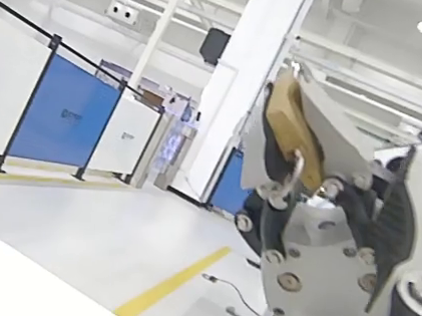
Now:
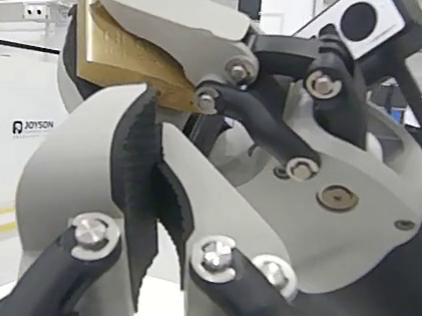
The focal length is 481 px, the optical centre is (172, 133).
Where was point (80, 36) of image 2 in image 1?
moved
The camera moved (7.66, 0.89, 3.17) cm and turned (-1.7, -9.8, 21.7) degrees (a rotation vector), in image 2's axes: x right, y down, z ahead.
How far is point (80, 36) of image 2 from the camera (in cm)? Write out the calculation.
In image 1: it moved, so can't triangulate
Depth: about 16.3 cm
